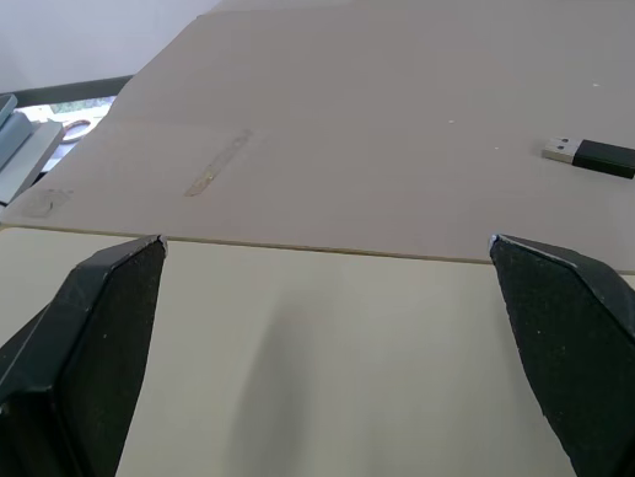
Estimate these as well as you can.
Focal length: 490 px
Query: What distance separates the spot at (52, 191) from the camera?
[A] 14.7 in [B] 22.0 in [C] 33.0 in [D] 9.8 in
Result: [D]
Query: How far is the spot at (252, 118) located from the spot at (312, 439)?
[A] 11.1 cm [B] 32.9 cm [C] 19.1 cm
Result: [C]
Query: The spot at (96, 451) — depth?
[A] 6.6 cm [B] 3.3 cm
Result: [A]
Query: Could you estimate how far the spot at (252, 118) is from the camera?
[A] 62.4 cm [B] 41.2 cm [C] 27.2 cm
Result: [C]
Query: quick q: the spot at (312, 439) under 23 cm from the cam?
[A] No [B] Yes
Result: [B]
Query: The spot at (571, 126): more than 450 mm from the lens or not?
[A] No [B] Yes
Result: [A]
